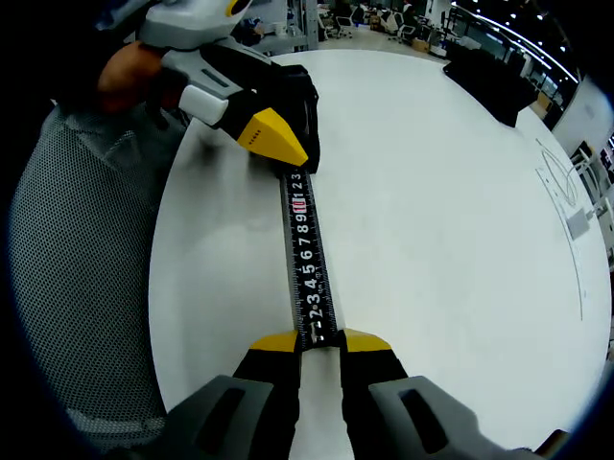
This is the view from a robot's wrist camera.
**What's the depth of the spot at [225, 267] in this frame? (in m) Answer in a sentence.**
The spot at [225, 267] lies at roughly 0.145 metres from the camera.

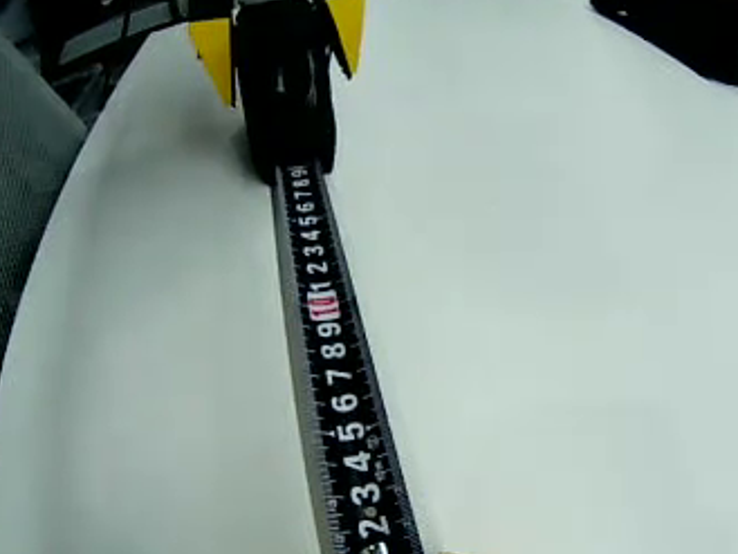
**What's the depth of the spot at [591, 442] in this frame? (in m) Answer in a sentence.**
The spot at [591, 442] lies at roughly 0.137 metres from the camera.

